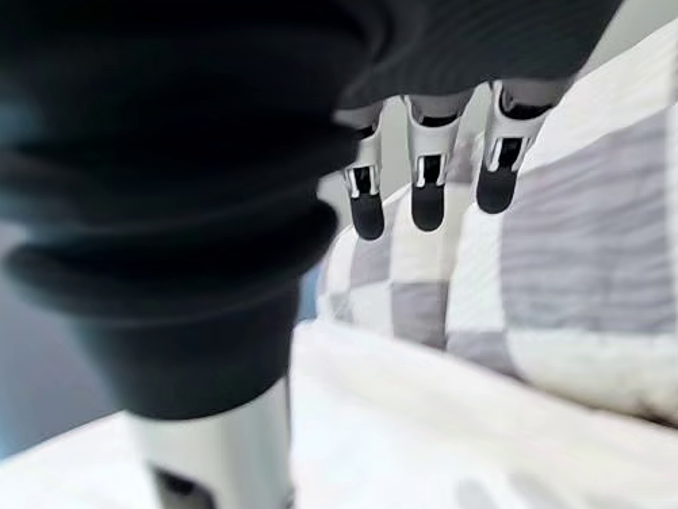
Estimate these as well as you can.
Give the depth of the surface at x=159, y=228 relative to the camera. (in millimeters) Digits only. 49
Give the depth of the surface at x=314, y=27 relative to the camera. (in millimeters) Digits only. 52
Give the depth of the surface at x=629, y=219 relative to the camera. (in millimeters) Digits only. 293
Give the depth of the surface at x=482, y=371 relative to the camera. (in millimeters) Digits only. 396
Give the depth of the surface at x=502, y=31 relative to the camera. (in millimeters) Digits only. 73
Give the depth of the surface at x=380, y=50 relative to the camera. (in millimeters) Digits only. 66
